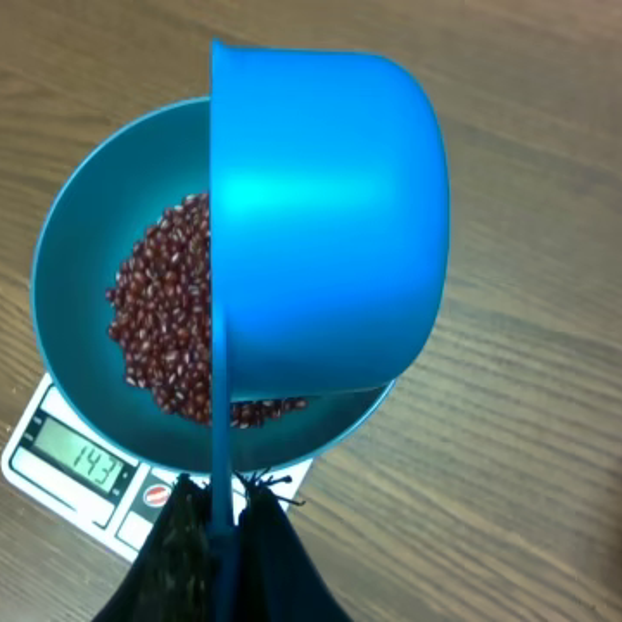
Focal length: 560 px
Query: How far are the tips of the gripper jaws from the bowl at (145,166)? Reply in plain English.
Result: 21.6 centimeters, roughly.
